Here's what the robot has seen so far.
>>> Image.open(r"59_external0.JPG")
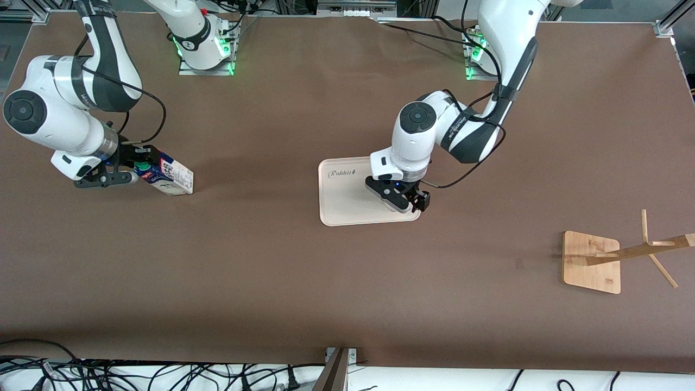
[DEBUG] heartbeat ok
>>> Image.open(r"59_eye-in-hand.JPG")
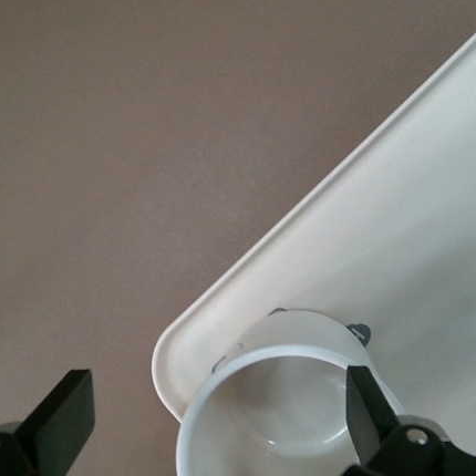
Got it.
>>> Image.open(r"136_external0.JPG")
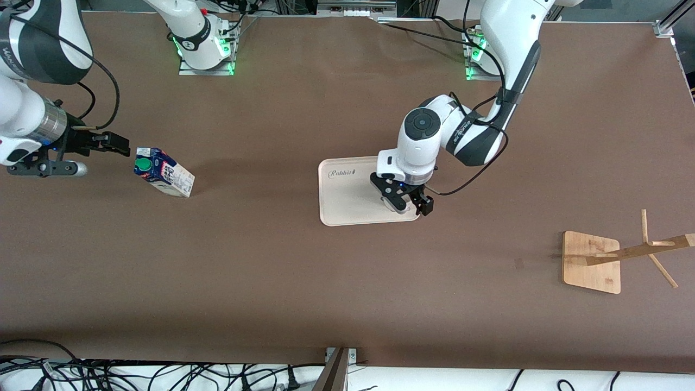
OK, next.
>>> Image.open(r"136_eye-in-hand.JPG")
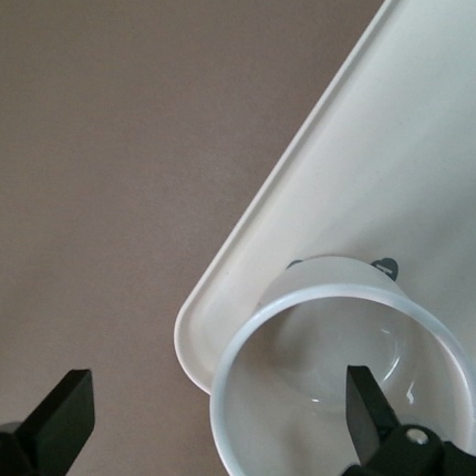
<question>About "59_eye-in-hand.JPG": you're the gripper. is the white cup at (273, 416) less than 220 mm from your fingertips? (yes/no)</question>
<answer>yes</answer>
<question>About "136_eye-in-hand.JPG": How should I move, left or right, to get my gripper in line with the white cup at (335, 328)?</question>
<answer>right</answer>
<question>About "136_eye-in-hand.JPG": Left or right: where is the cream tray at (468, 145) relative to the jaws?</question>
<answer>right</answer>
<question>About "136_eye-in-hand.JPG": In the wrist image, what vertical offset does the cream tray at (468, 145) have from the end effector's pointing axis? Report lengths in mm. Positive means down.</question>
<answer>-93</answer>
